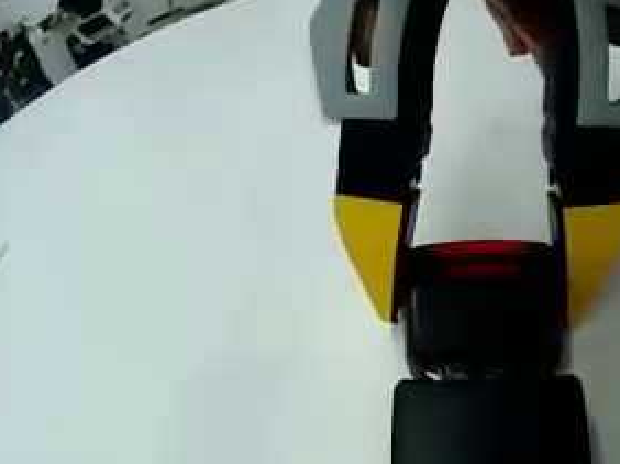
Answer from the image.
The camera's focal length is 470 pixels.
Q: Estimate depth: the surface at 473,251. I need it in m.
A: About 0.136m.
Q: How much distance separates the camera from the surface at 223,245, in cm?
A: Its depth is about 22.3cm.
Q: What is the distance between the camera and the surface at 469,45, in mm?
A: Somewhere near 301mm.
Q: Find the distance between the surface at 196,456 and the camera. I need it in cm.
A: Depth: 15.4cm.
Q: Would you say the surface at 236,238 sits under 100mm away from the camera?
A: no
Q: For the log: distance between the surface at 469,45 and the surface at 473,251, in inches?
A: approx 8.8in
